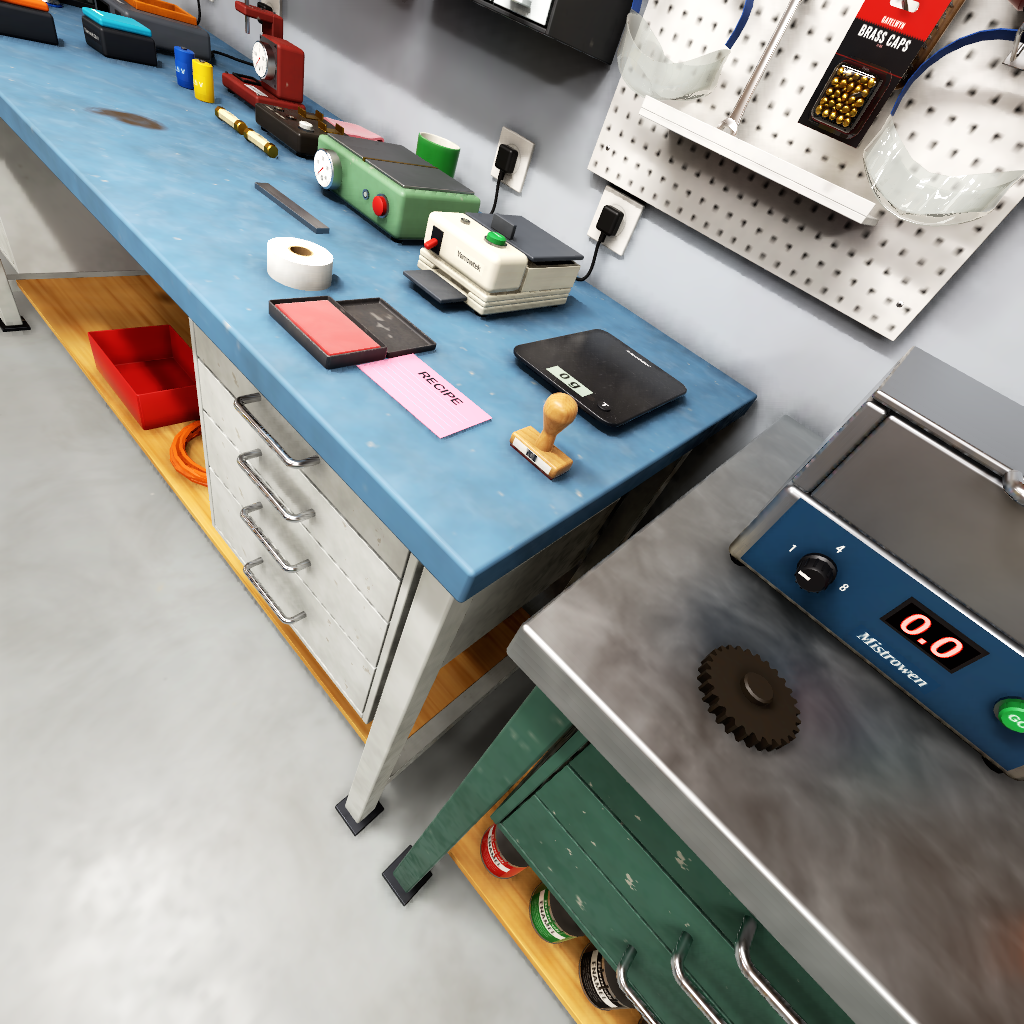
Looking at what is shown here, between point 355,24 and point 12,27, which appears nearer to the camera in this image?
point 12,27

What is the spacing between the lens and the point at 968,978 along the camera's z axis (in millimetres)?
292

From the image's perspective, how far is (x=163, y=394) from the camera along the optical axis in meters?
1.292

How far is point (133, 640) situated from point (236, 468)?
68.4cm

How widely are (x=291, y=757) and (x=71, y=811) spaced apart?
14.03 inches

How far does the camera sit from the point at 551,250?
0.733 metres

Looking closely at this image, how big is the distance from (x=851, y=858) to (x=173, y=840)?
3.530 ft

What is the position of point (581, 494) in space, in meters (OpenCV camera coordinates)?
(0.068, -0.017, 0.493)

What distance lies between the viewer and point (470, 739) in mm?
1201

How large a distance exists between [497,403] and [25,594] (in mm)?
1223

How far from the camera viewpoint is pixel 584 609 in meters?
0.392

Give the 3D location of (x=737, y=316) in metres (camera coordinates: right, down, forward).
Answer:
(0.366, -0.318, 0.822)

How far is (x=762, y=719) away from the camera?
0.358 m

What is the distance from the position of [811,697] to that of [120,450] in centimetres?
174.6

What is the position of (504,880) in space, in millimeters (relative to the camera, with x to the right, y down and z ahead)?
(-13, 648, 889)

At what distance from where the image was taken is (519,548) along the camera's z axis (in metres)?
0.420

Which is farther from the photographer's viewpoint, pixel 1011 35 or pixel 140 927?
pixel 140 927

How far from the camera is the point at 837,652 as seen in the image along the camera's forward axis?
453 millimetres

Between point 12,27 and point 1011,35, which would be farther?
point 12,27

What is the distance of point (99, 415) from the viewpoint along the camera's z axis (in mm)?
1512

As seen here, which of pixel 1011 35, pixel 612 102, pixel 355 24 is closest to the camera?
pixel 1011 35

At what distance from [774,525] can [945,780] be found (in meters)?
0.227

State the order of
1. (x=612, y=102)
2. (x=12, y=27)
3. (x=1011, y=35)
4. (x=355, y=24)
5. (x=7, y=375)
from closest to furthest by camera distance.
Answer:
(x=1011, y=35) < (x=612, y=102) < (x=12, y=27) < (x=355, y=24) < (x=7, y=375)
